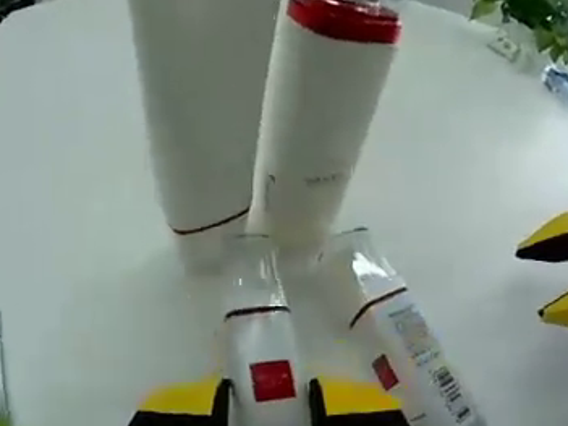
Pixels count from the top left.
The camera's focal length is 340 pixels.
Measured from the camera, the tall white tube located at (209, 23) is 89 mm away.
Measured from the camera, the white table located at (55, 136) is 229 mm away.
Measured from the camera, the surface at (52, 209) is 181 mm away.
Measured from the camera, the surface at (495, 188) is 274 mm away.
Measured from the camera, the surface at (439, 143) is 305 mm away.
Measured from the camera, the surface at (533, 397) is 142 mm away.
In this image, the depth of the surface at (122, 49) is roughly 359 mm.
